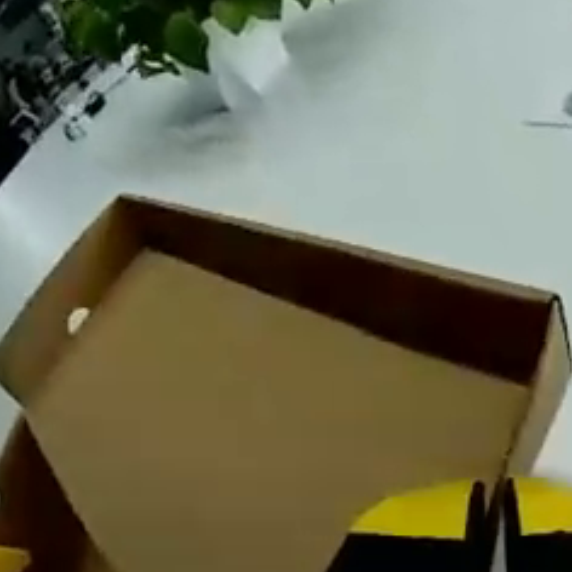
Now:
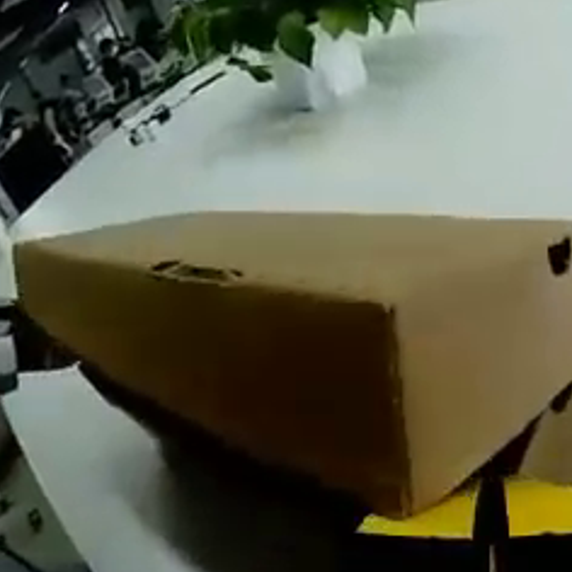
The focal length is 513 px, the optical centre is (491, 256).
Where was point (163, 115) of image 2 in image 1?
[96, 104]
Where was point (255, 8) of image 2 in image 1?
[142, 7]
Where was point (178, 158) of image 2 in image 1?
[105, 162]
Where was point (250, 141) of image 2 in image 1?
[168, 147]
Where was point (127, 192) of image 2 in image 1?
[56, 209]
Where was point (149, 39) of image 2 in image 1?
out of view
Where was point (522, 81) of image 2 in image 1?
[460, 74]
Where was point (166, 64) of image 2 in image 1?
hidden
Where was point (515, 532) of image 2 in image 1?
on the gripper
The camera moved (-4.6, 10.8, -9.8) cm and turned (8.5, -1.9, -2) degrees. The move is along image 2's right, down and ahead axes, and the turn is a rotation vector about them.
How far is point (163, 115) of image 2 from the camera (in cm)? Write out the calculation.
In image 1: (96, 104)
Lens distortion: too large to triangulate
Depth ≈ 108.7 cm
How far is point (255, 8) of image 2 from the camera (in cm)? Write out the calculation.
In image 1: (142, 7)
Lens distortion: too large to triangulate
Depth ≈ 55.6 cm
